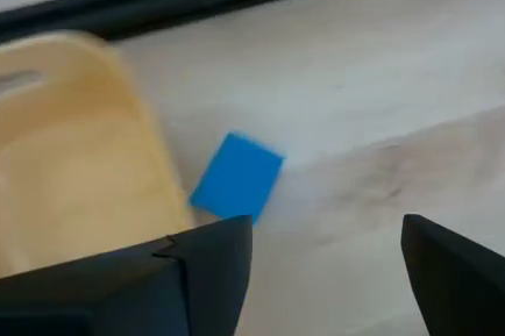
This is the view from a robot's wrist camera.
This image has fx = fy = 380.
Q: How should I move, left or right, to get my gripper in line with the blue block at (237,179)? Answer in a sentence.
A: Aligning the TCP with the blue block at (237,179) requires a shift to the left.
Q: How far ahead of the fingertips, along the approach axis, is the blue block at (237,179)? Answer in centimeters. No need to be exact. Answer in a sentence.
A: Moving straight along its axis, the tool tip reaches the level of the blue block at (237,179) after 7 centimeters.
